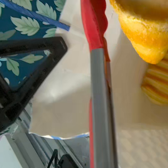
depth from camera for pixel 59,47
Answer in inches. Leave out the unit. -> 8.3
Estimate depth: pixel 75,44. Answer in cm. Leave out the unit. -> 21.6
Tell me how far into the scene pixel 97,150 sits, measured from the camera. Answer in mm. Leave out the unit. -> 83
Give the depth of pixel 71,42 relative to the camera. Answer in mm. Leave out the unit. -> 214
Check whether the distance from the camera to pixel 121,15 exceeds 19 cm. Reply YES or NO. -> NO
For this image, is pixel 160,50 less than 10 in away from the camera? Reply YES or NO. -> YES
